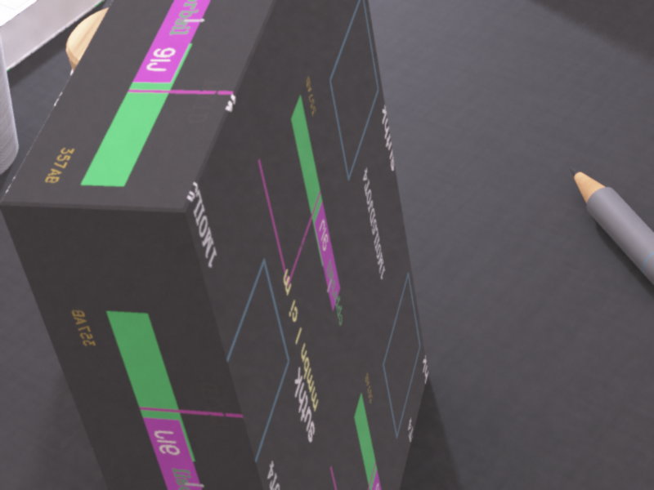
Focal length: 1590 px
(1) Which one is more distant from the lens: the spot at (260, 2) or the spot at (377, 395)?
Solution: the spot at (377, 395)
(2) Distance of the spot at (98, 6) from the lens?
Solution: 103.8 centimetres
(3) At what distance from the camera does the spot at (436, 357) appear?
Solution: 76.1 centimetres
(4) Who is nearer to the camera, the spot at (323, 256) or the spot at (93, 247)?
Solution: the spot at (93, 247)
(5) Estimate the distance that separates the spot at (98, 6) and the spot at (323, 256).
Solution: 51.8 centimetres
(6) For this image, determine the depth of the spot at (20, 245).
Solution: 45.6 centimetres
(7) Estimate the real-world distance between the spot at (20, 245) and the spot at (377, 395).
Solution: 23.6 centimetres
